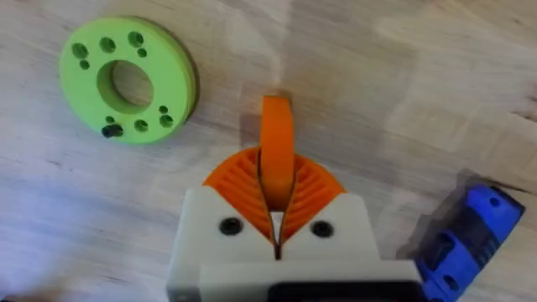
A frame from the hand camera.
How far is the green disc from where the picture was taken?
About 205 millimetres.
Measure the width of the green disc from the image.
About 90 millimetres.
